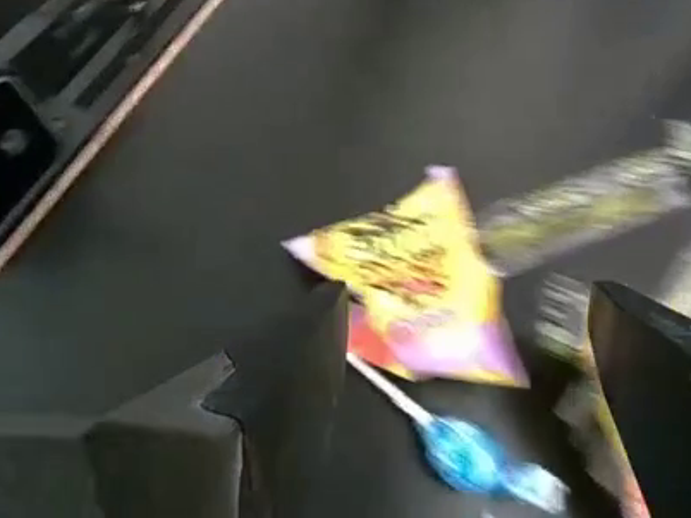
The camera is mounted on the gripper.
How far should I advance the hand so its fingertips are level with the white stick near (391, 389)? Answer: 56 millimeters
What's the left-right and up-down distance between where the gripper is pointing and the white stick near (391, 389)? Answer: left by 19 millimeters / down by 65 millimeters
